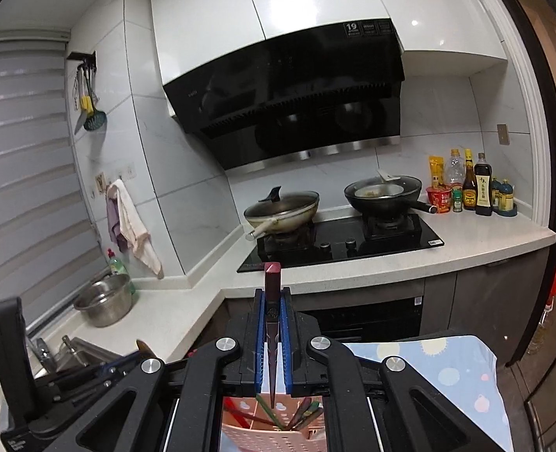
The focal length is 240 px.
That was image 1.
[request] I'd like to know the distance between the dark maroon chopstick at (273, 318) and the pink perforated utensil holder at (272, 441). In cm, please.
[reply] Around 28.1 centimeters.
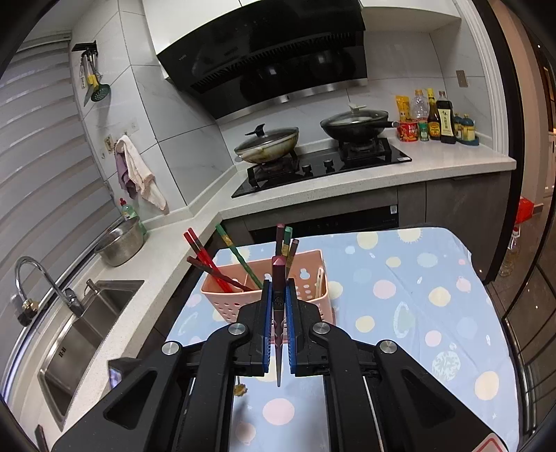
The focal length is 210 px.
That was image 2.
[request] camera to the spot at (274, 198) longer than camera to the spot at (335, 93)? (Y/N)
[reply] N.
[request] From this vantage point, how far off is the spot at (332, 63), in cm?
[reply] Around 78.1 centimeters.
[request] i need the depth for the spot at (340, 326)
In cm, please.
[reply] Around 34.1 centimeters.
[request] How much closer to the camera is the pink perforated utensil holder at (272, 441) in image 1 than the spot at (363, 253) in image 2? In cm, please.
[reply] 23.3 centimeters.
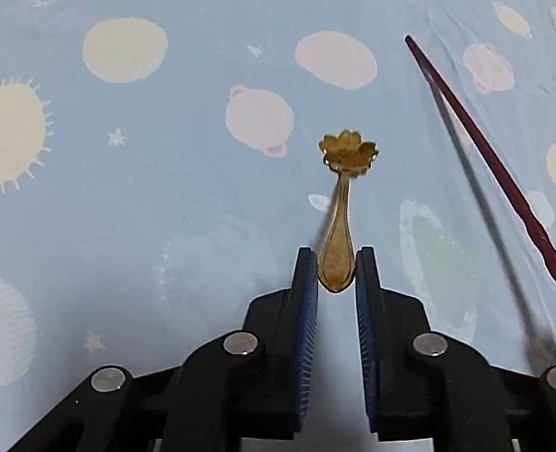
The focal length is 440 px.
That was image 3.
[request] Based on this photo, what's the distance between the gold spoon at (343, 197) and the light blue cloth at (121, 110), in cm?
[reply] Around 11.5 centimeters.
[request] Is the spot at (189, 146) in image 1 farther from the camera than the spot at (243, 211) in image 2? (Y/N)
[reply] Y.
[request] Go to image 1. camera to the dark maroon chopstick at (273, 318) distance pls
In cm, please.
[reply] Around 11.1 centimeters.
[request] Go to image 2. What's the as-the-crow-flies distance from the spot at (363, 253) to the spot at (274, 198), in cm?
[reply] Around 39.5 centimeters.
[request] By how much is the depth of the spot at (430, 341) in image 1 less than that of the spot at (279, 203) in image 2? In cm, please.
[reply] 35.3 centimeters.
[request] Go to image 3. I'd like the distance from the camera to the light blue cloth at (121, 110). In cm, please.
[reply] Around 20.0 centimeters.
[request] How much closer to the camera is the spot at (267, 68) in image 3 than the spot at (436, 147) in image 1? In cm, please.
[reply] 76.1 centimeters.
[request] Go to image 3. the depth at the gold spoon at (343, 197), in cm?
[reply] Around 19.5 centimeters.
